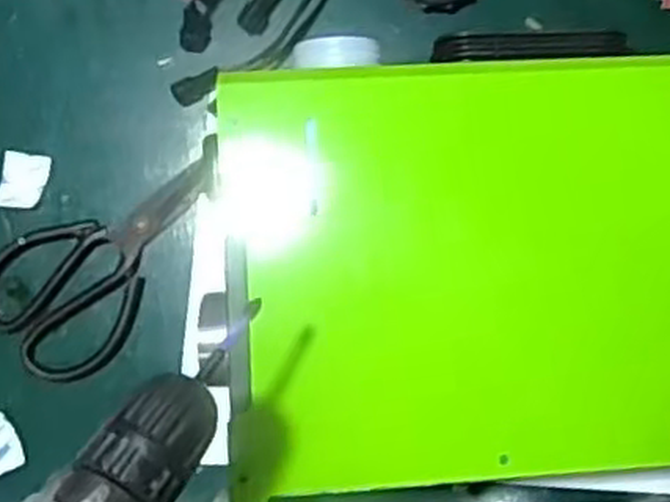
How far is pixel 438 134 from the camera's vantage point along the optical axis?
1.730 ft

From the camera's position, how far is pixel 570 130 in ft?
1.725

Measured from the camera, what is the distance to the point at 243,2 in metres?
0.654

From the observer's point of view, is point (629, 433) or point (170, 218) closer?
point (629, 433)

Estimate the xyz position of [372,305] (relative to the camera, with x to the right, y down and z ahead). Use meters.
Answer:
(0.023, 0.030, 0.525)

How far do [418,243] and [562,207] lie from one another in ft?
0.288

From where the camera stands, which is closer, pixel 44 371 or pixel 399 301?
pixel 399 301

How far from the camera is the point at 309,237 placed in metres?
0.521

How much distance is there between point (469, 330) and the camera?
1.745 ft

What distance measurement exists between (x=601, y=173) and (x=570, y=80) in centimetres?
5.9

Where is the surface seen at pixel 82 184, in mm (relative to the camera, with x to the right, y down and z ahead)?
(-175, -49, 660)

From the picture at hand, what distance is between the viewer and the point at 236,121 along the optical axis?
1.704 ft

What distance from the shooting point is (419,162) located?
1.725 feet

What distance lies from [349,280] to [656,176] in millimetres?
188

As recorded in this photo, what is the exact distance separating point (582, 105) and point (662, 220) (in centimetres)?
8.2

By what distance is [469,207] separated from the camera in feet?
1.735

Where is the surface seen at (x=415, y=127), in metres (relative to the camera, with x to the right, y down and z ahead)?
(0.048, -0.072, 0.527)

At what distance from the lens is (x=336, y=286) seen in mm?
520

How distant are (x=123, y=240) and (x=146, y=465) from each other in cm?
32.2

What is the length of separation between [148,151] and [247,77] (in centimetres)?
15.1
